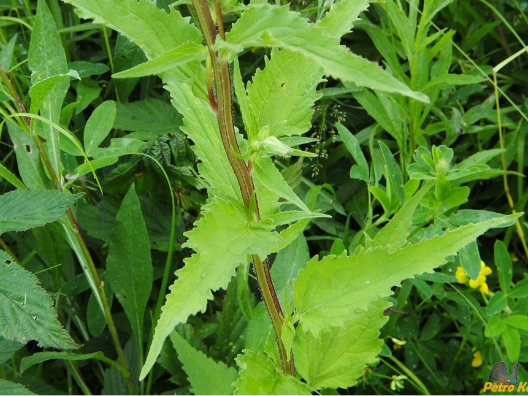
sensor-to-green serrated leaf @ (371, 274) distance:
15.0 inches.
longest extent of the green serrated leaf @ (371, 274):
3.9 inches.
